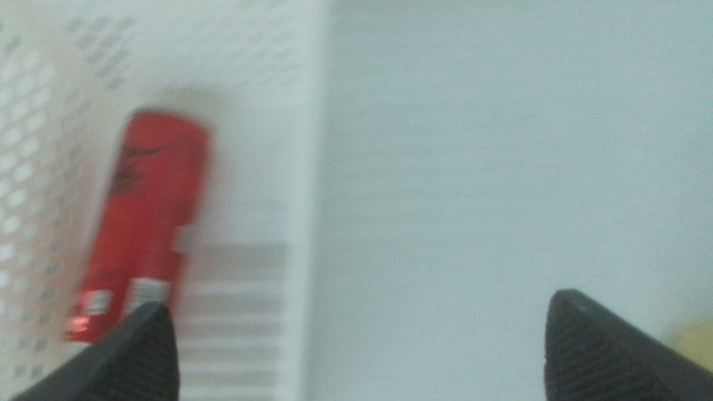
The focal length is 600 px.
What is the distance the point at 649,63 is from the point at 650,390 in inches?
15.80

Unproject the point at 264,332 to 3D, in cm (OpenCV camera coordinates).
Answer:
(-5.7, 8.2, 37.8)

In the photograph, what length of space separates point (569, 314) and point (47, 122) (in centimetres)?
32.6

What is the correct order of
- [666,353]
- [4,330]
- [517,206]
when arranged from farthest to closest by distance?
[517,206] > [4,330] > [666,353]

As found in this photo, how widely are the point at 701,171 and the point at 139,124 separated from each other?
0.361 meters

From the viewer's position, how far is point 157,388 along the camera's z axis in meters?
0.107

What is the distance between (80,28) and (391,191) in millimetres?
216

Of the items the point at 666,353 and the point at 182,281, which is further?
the point at 182,281

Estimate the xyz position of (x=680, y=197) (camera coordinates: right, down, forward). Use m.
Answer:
(0.210, -0.002, 0.401)

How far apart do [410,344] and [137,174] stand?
0.642ft

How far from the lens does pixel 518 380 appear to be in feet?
1.228

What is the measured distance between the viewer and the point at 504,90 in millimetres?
430

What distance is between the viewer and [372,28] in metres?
0.449

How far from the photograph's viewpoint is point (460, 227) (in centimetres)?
40.3

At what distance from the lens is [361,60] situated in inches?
17.39

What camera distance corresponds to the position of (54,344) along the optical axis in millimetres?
354

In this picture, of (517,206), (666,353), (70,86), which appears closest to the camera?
(666,353)

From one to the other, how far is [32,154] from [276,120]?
15.4cm

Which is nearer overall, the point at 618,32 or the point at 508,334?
the point at 508,334

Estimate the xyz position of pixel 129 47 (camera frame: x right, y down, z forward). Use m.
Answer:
(-0.141, -0.095, 0.372)

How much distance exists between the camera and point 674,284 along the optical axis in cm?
38.5

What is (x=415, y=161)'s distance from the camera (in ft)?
1.371
